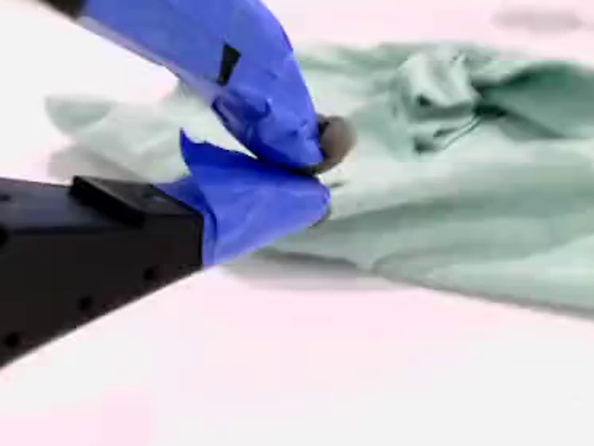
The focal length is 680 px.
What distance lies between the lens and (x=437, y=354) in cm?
18.3

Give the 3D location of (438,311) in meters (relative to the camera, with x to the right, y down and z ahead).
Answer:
(0.042, 0.029, 0.199)

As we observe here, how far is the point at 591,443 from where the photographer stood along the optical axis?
151 mm

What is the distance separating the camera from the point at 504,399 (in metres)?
0.166

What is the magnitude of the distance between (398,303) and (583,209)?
0.068 metres

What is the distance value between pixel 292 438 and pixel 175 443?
0.088 ft

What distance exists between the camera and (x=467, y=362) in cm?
17.9

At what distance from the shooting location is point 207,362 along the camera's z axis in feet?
0.629

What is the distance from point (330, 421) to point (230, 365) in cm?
3.5

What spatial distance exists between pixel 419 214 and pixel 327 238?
0.031 m

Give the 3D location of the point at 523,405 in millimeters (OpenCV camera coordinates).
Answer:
(55, 49, 163)

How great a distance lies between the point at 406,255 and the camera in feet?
0.701

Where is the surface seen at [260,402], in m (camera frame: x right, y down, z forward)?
(-0.008, 0.049, 0.176)

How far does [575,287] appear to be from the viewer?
0.191 meters

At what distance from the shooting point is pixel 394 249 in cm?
21.5

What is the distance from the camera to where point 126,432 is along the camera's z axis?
0.173 meters
